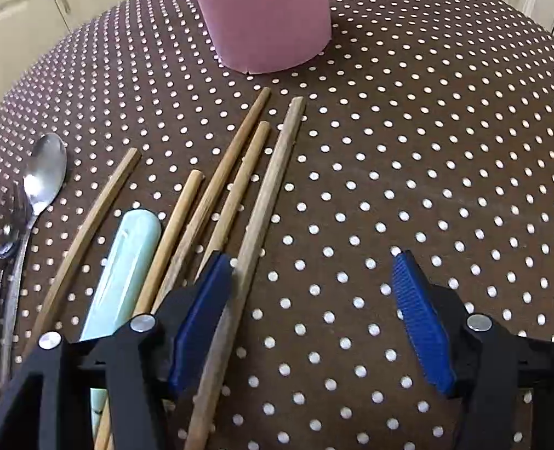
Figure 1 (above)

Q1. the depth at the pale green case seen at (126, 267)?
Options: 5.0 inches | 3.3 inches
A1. 5.0 inches

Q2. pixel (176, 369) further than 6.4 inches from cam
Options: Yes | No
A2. No

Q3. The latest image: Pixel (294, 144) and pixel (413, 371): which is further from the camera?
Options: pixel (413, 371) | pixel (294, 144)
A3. pixel (294, 144)

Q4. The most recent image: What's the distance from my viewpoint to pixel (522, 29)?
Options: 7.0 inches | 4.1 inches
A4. 7.0 inches

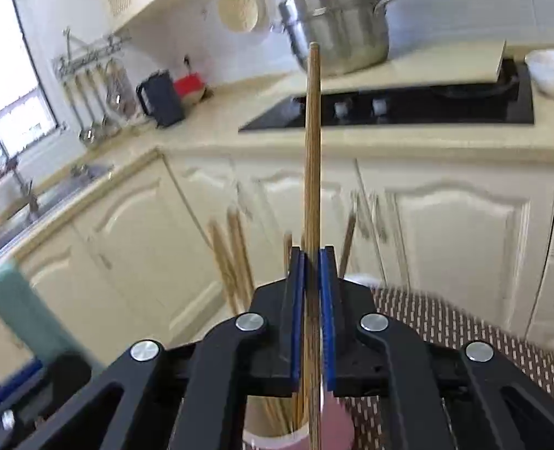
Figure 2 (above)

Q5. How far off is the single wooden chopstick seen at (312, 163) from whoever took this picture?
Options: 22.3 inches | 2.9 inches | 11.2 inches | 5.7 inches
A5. 5.7 inches

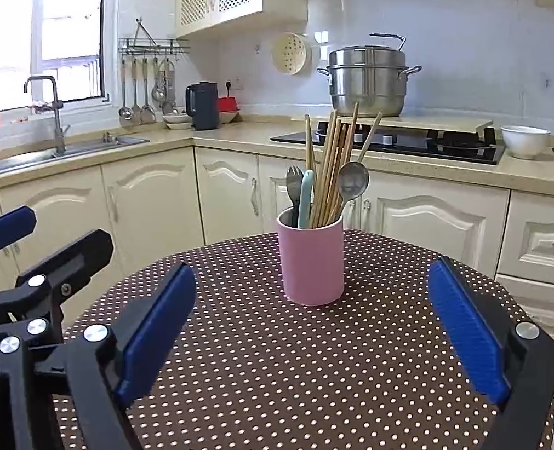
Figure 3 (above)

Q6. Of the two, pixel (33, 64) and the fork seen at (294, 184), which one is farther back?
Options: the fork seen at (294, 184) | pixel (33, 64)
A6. pixel (33, 64)

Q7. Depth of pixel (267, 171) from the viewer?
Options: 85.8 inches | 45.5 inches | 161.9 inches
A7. 45.5 inches

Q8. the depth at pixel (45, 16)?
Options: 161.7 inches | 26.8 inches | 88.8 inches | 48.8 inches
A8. 48.8 inches

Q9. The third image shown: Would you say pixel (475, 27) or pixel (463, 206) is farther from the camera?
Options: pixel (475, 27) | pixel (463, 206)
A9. pixel (475, 27)

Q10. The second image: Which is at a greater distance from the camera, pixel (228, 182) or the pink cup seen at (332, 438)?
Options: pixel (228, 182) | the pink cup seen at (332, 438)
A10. pixel (228, 182)

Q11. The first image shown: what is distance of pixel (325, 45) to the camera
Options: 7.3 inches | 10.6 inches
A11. 7.3 inches

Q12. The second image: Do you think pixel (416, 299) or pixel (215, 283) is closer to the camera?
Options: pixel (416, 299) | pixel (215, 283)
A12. pixel (416, 299)

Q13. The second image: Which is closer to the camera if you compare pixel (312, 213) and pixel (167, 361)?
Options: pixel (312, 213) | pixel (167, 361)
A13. pixel (167, 361)

